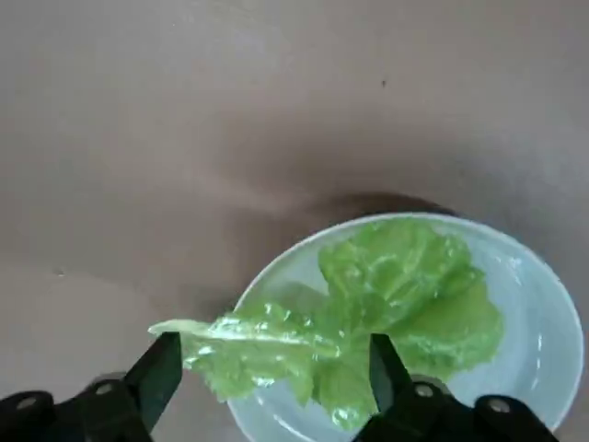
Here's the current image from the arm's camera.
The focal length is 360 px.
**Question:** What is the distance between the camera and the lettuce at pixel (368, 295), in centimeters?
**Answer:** 16.8

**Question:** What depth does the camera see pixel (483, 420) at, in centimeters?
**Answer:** 9.0

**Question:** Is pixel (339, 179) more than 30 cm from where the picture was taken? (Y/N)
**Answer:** N

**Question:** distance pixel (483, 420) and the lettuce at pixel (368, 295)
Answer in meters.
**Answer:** 0.081

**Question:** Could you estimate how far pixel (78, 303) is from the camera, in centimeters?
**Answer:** 20.4

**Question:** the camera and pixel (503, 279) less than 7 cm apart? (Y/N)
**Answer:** N

